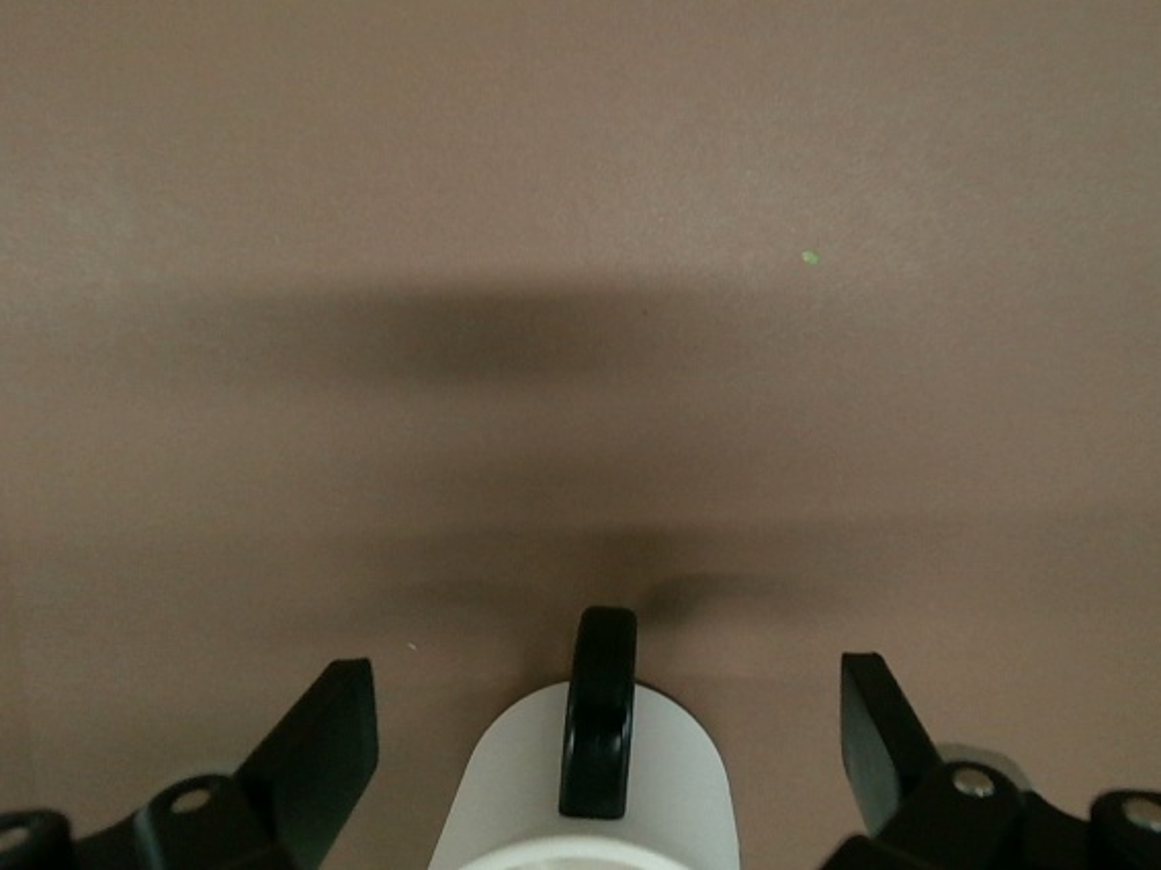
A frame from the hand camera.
Estimate the handle's real width, not how big it looks in the image. (Unit: centimetres)
Answer:
Looks like 1.6 cm.
The handle, length end to end, in centimetres?
Answer:
About 5.4 cm, I think.
From this vantage point, how far off is the mug, in centimetres?
Answer:
Roughly 18.8 cm.
